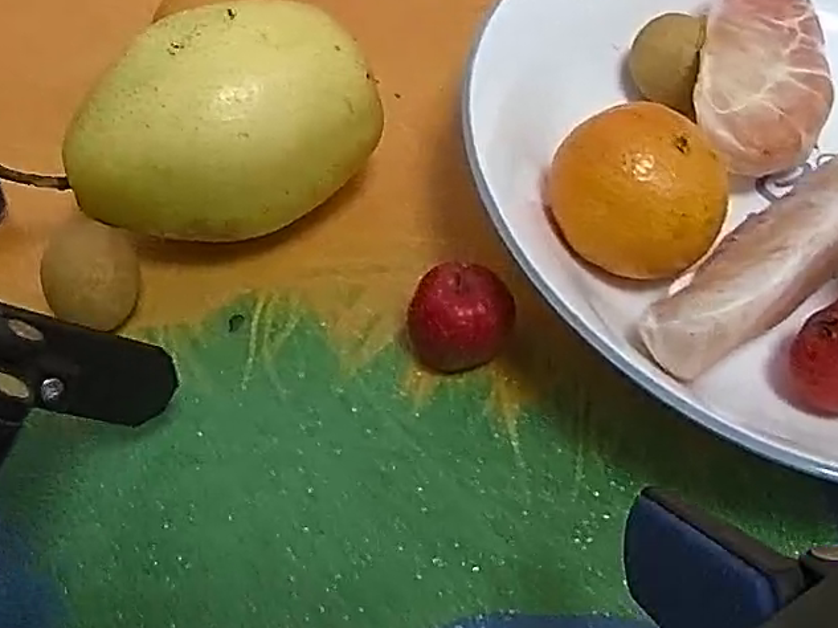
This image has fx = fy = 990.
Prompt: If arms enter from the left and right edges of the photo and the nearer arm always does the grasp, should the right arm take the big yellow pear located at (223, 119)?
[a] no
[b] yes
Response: [a]

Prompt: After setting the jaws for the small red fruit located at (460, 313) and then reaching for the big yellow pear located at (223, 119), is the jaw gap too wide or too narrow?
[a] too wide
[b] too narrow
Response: [b]

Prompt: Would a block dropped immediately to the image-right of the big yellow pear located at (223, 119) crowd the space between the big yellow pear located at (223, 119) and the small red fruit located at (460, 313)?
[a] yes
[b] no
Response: [a]

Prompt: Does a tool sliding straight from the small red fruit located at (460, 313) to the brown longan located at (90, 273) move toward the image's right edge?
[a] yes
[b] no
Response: [b]

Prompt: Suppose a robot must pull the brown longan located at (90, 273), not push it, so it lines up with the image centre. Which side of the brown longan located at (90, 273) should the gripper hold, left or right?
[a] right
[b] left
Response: [a]

